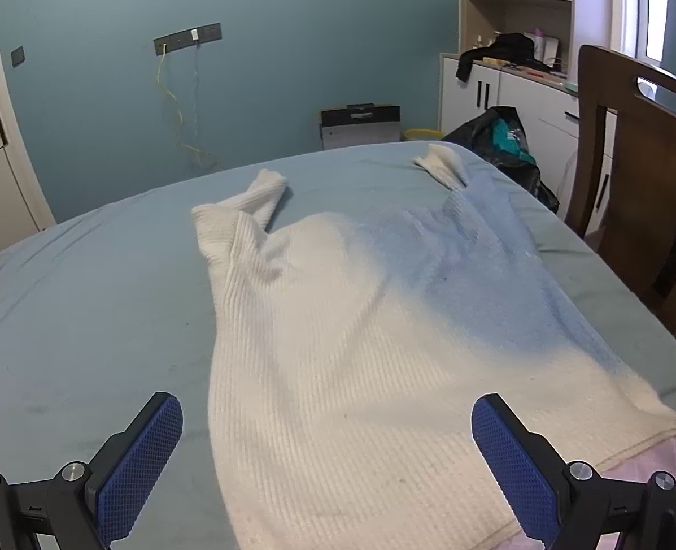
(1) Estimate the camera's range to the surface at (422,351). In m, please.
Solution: 0.440 meters
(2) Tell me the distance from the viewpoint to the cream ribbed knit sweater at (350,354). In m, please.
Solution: 0.441 meters
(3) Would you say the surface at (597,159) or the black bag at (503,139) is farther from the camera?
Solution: The black bag at (503,139)
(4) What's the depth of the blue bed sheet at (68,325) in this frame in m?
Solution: 0.533 meters
